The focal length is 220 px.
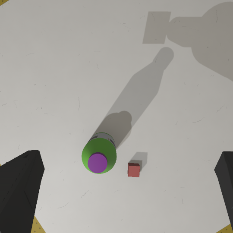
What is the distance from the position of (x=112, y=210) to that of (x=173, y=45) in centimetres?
39.9

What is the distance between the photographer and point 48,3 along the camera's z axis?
478 mm

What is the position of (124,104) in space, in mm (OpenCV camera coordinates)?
(19, -28, 490)

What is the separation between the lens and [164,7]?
485 mm

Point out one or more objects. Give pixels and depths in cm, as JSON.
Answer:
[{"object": "cube", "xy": [133, 170], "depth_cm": 47.1}, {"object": "bottle", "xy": [99, 153], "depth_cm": 33.9}]

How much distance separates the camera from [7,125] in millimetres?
484

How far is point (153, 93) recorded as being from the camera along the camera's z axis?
0.49 m

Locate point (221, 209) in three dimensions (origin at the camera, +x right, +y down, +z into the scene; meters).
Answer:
(0.243, 0.214, 0.504)

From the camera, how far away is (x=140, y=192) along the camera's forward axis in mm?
498

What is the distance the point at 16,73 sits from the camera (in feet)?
1.58

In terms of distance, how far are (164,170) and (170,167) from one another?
1.6cm

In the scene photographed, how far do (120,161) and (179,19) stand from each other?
1.130ft

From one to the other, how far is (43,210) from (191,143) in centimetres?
36.9

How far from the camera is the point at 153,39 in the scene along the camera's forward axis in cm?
48.7

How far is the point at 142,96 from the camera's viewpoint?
490 millimetres
